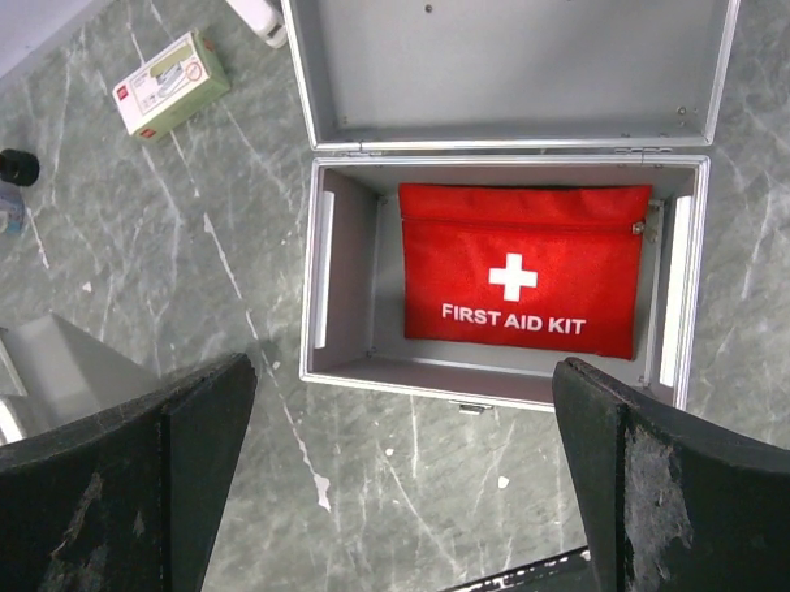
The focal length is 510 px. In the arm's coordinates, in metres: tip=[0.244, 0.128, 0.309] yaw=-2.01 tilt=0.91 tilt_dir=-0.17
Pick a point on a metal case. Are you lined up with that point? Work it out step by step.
Metal case: pixel (488, 86)
Spot straight below the gripper: (527, 325)
Gap right in the picture ≈ -0.018 m
Gap up in the picture ≈ 0.160 m
Picture right, in the arm's axes = (cos(yaw), sin(yaw)) = (cos(-2.01), sin(-2.01)) = (-0.425, -0.905)
Picture up, in the arm's axes = (-sin(yaw), cos(yaw)) = (0.905, -0.425)
Move = gap right × picture right + gap up × picture up = -0.018 × (-0.425, -0.905) + 0.160 × (0.905, -0.425) = (0.152, -0.052) m
Goal = tip + move = (0.244, 0.128) + (0.152, -0.052) = (0.396, 0.076) m
Distance to move = √(0.152² + (-0.052)²) = 0.161 m
Lined up (within 0.02 m)? 0.161 ≥ 0.02, so no
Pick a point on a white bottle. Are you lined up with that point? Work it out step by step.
White bottle: pixel (263, 24)
Spot straight below the gripper: (527, 325)
Gap right in the picture ≈ -0.239 m
Gap up in the picture ≈ 0.272 m
Picture right, in the arm's axes = (cos(yaw), sin(yaw)) = (cos(-2.01), sin(-2.01)) = (-0.425, -0.905)
Picture up, in the arm's axes = (-sin(yaw), cos(yaw)) = (0.905, -0.425)
Move = gap right × picture right + gap up × picture up = -0.239 × (-0.425, -0.905) + 0.272 × (0.905, -0.425) = (0.348, 0.101) m
Goal = tip + move = (0.244, 0.128) + (0.348, 0.101) = (0.592, 0.229) m
Distance to move = √(0.348² + 0.101²) = 0.362 m
Lined up (within 0.02 m)? 0.362 ≥ 0.02, so no
